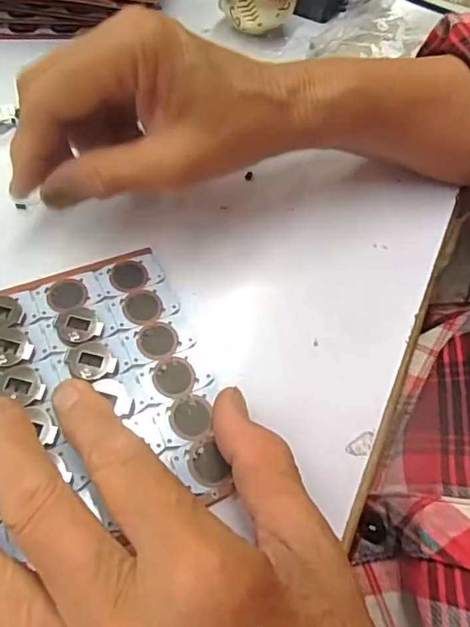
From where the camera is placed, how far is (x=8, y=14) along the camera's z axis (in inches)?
12.72

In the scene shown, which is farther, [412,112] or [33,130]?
[412,112]

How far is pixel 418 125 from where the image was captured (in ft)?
0.838

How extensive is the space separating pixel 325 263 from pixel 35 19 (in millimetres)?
269

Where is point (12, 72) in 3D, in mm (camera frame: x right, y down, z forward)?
(-149, -161, 307)

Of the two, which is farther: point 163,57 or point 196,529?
point 163,57

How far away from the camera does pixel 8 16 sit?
0.324 metres

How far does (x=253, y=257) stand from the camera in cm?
26.6

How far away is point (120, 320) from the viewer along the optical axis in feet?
0.754

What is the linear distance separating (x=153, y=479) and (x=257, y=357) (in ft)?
0.290

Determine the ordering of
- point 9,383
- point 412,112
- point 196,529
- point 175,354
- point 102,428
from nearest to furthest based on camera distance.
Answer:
point 196,529
point 102,428
point 9,383
point 175,354
point 412,112

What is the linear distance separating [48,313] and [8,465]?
79mm

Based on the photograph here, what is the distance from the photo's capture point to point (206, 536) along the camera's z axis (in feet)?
0.468

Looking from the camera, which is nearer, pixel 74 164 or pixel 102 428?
pixel 102 428

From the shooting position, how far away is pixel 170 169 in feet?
0.681

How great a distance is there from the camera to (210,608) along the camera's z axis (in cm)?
13.2

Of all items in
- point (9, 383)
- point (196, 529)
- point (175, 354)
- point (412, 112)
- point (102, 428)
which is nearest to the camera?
point (196, 529)

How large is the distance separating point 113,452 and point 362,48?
0.364 metres

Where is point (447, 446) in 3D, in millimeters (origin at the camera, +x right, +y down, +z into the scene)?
(94, 57, 257)

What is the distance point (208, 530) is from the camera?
5.72 inches

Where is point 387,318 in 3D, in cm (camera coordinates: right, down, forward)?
(7.2, 0.0, 26.0)

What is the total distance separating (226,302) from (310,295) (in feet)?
0.142

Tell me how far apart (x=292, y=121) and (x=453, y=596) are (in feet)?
0.661
